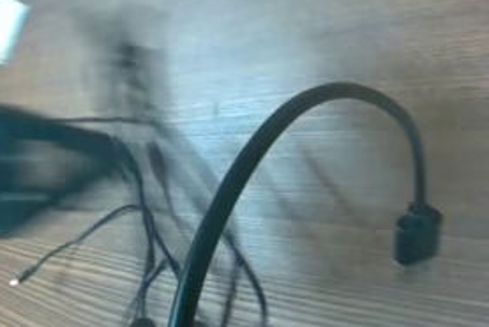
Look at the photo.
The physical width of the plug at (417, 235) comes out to 2.5 cm.
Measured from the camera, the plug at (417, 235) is 35.0 cm away.
